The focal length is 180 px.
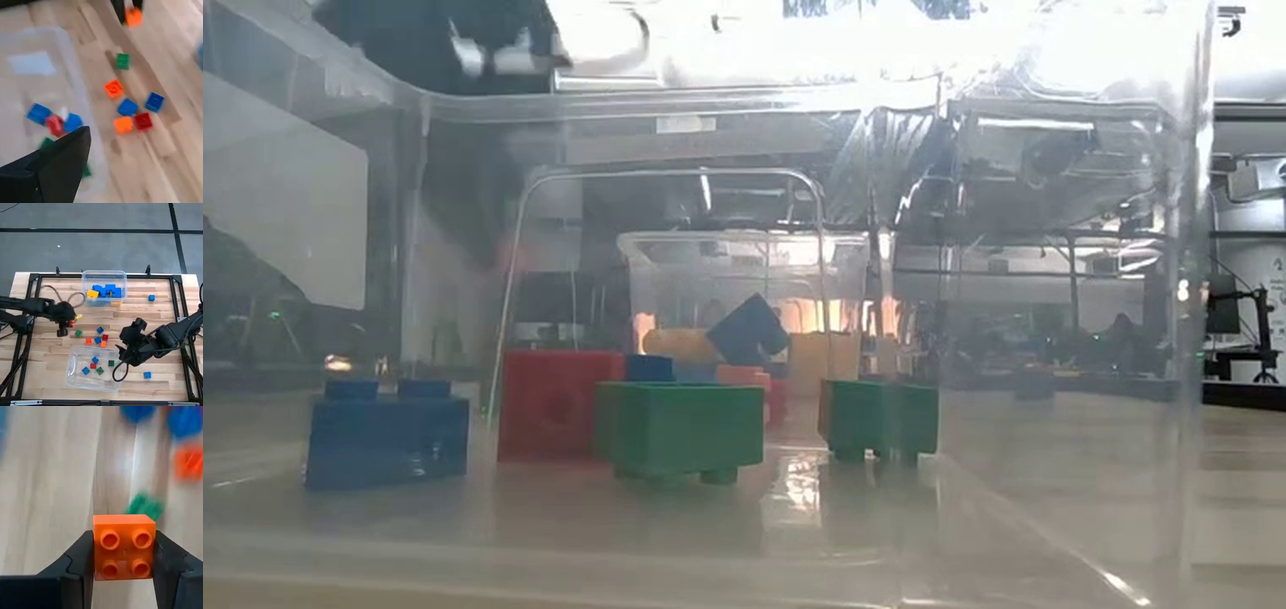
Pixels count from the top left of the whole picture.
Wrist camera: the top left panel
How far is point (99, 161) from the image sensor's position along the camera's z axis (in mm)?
354

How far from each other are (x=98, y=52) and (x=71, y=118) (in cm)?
18.7

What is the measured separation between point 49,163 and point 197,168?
348mm

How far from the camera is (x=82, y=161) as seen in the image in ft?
0.32

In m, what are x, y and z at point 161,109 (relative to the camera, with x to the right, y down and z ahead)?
(0.131, 0.018, 0.382)

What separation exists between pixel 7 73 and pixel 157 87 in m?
0.34

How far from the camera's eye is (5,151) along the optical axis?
379 mm

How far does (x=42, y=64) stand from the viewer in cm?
44.9

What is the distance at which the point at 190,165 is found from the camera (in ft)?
1.09

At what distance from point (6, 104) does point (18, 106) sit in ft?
0.09

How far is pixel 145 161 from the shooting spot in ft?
1.13

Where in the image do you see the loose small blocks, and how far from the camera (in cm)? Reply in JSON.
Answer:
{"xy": [129, 110], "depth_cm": 36.8}

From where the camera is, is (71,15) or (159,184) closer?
(159,184)

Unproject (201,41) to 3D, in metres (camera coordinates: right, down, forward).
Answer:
(0.231, -0.139, 0.390)

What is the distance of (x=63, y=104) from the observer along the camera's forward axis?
16.05 inches

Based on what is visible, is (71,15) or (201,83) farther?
(71,15)

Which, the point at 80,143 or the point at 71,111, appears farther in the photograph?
the point at 71,111

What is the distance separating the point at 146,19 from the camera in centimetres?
48.6
